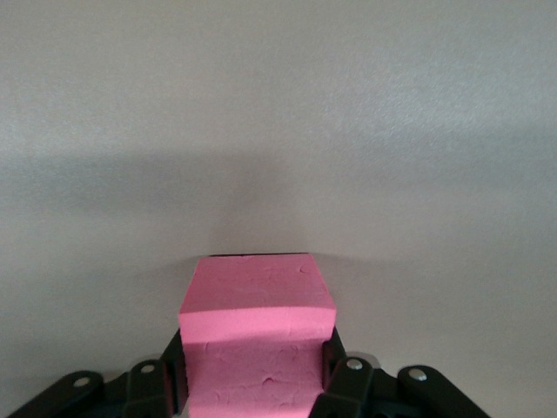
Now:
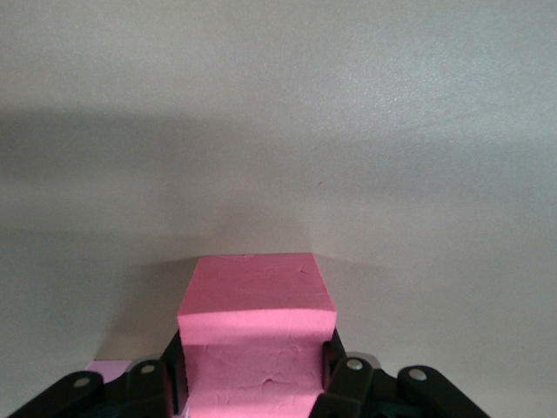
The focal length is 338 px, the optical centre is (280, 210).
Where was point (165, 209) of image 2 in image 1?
[38, 355]
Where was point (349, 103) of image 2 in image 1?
[176, 250]
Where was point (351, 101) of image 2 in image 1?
[177, 248]
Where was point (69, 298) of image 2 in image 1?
out of view
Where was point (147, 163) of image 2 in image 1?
[15, 319]
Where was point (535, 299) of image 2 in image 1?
hidden
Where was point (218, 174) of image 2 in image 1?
[78, 321]
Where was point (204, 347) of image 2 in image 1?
moved
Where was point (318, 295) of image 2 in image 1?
moved
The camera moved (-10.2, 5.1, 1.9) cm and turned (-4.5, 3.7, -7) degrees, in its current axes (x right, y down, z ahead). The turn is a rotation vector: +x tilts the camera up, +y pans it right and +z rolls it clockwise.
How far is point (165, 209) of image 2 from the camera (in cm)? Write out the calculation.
Same point in image 1: (38, 355)
Lens distortion: small
With the camera's turn undone = (38, 355) rotated by (4.5, -3.7, 7) degrees = (-4, 299)
Disparity in x = -4 − 165 = -169 px
Pixels from centre = -4 − 280 = -284 px
Depth = (focal length × move right − pixels from centre × move ahead) ÷ disparity = (338 × (-10.2) − (-284) × 1.9) ÷ (-169) = (-3447.6 − (-539.6)) ÷ (-169) = -2908 ÷ (-169) = 17.2 cm
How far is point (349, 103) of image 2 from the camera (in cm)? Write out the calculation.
Same point in image 1: (176, 250)
Lens distortion: small
With the camera's turn undone = (176, 250) rotated by (4.5, -3.7, 7) degrees = (150, 209)
Disparity in x = 150 − 349 = -199 px
Pixels from centre = 150 − 280 = -130 px
Depth = (focal length × move right − pixels from centre × move ahead) ÷ disparity = (338 × (-10.2) − (-130) × 1.9) ÷ (-199) = (-3447.6 − (-247)) ÷ (-199) = -3200.6 ÷ (-199) = 16.1 cm
